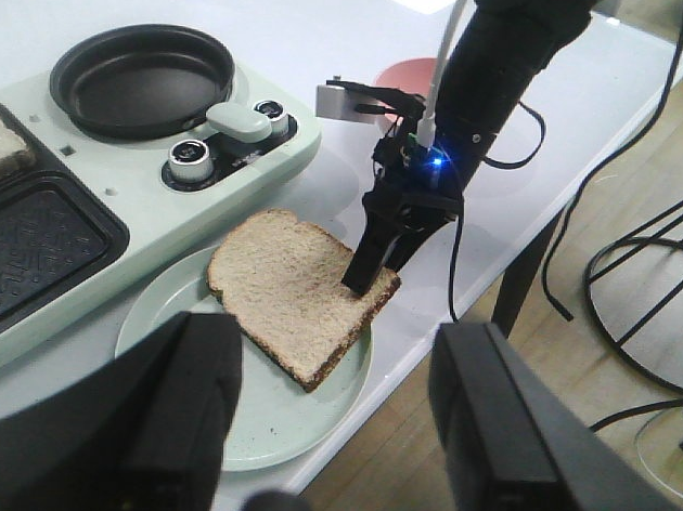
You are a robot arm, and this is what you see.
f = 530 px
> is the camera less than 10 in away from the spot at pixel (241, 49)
no
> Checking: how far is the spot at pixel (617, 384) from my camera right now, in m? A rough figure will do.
1.32 m
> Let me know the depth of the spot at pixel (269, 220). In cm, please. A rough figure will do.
44 cm
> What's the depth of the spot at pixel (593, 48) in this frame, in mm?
700 mm
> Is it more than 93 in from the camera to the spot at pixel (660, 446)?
no
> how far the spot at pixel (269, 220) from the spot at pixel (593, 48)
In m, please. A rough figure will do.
0.53 m
